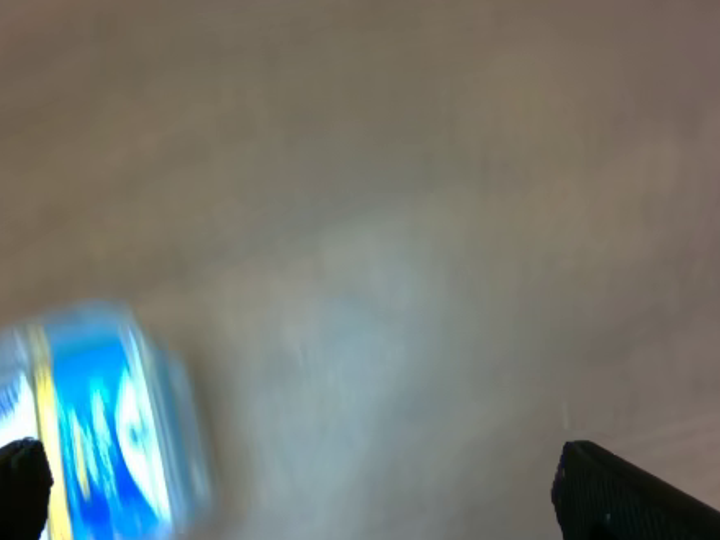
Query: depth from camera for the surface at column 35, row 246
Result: Roughly 40.1 cm
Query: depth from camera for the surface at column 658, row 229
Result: Roughly 37.4 cm
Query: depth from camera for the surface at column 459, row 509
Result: Roughly 33.3 cm
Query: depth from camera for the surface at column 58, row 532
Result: Roughly 30.3 cm
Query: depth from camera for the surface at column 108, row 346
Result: Roughly 33.7 cm
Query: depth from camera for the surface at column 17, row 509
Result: Roughly 7.8 cm
